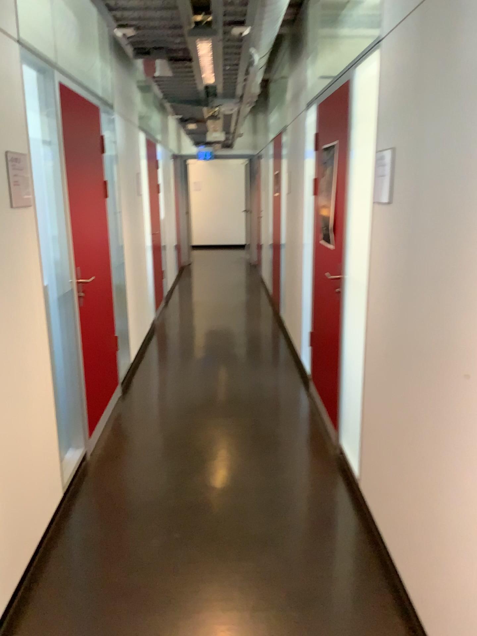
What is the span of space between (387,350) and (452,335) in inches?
25.1

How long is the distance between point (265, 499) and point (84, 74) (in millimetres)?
3022

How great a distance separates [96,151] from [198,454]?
6.96 feet

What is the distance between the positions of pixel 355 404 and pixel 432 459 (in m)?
0.89

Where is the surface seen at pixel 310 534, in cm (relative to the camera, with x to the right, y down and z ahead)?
(34, 104, 244)

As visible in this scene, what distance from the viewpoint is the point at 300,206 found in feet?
14.4

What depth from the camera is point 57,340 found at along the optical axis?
2877 millimetres

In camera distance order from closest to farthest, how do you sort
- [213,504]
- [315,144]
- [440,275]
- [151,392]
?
[440,275]
[213,504]
[315,144]
[151,392]

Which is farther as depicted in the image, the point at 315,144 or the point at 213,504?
the point at 315,144

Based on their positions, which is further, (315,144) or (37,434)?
(315,144)

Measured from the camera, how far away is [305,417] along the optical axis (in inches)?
146

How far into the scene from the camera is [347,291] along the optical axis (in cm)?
271

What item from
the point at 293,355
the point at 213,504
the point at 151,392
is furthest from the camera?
the point at 293,355

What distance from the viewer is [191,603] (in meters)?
2.05

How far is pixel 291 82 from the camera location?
179 inches

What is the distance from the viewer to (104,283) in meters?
3.78

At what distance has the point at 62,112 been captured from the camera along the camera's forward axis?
2.77 m

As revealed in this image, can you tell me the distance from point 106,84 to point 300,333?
2.55m

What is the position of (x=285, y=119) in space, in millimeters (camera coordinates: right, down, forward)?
(441, -1754, 4816)

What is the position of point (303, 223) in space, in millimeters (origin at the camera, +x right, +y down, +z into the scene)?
(534, -711, 4281)

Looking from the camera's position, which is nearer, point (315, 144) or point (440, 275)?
point (440, 275)

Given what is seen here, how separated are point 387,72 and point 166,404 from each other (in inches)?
107

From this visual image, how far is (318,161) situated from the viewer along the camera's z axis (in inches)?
131
